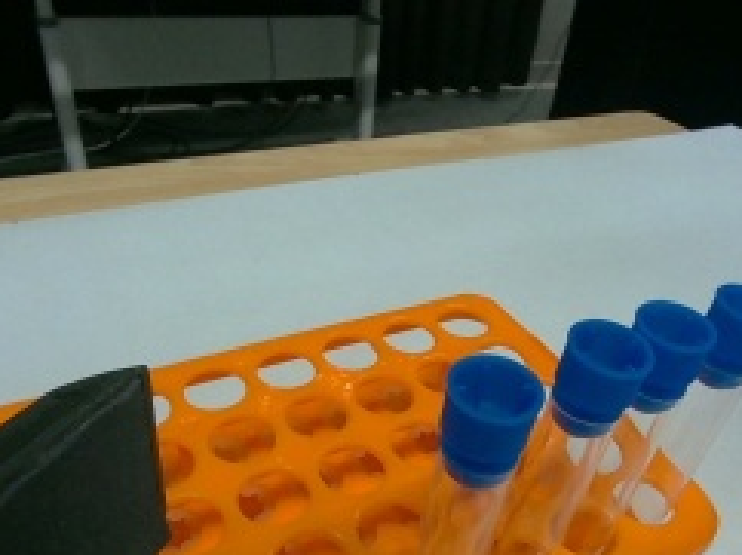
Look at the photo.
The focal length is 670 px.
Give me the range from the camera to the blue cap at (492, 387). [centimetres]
Around 11.1cm.

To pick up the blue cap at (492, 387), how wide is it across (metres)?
Roughly 0.014m.

